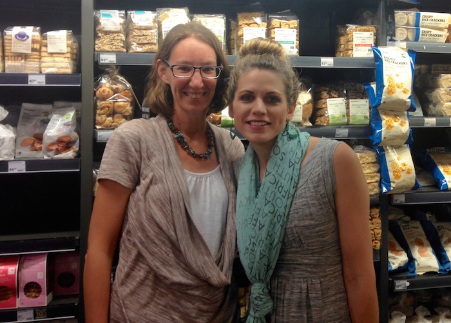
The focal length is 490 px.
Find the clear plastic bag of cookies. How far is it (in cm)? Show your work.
Position in the image: (113, 100)
Edges: (112, 128), (113, 67)
Apparent size = sqrt((113 - 112)^2 + (128 - 67)^2) = 61 px
Physical size ≈ 19.5 cm
Distance = focal length * physical size / apparent size = 490 * 19.5 / 61 = 156.6 cm
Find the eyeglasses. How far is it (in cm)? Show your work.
Position in the image: (192, 69)
Edges: (162, 60), (220, 72)
Apparent size = sqrt((220 - 162)^2 + (72 - 60)^2) = 59 px
Physical size ≈ 14.7 cm
Distance = focal length * physical size / apparent size = 490 * 14.7 / 59 = 122.1 cm
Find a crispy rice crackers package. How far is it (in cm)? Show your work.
Position in the image: (393, 78)
Edges: (393, 46), (394, 109)
Apparent size = sqrt((394 - 393)^2 + (109 - 46)^2) = 63 px
Physical size ≈ 21.3 cm
Distance = focal length * physical size / apparent size = 490 * 21.3 / 63 = 165.7 cm
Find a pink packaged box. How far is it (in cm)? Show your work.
Position in the image: (35, 280)
Edges: (33, 306), (37, 253)
Apparent size = sqrt((37 - 33)^2 + (306 - 253)^2) = 53 px
Physical size ≈ 16.7 cm
Distance = focal length * physical size / apparent size = 490 * 16.7 / 53 = 154.4 cm
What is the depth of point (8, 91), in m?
1.766
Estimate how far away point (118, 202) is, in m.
1.159
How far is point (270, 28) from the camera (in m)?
1.654
